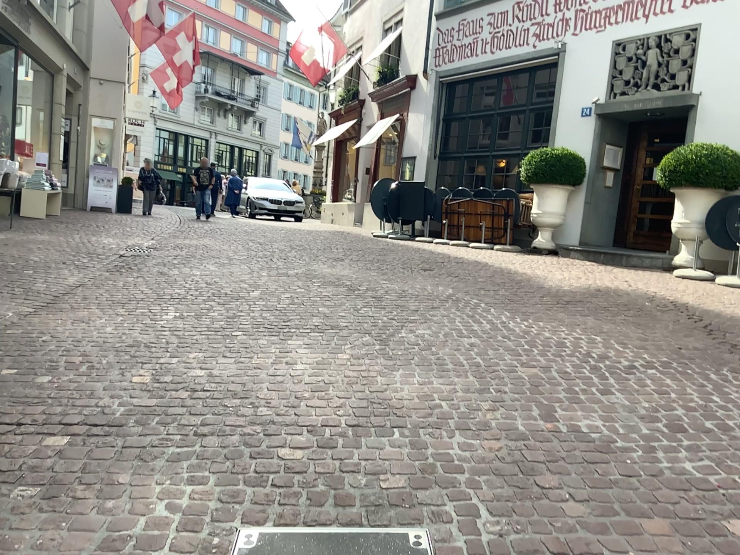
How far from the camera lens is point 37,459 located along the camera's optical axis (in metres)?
2.48

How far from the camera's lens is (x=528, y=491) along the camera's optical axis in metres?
2.39

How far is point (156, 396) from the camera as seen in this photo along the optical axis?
319 cm

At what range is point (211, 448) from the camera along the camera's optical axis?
2650 mm

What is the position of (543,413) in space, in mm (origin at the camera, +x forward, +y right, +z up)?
(3146, 917, -693)

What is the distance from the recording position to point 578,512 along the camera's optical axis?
226 cm

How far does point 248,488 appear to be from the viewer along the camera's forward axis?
2.34 m

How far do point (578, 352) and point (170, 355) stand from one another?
270cm

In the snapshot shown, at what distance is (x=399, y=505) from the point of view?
227 centimetres

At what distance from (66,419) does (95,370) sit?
2.39 ft

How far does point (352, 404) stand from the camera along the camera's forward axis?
10.4ft

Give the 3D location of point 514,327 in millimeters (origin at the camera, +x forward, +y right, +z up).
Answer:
(4871, 1191, -387)

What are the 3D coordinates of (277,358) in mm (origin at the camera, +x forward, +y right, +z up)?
(3869, -544, -507)

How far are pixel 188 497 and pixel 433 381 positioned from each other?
1.67 metres

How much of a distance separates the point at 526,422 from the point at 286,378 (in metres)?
1.34

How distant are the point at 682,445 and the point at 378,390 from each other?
1501 mm

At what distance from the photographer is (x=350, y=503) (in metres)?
2.28
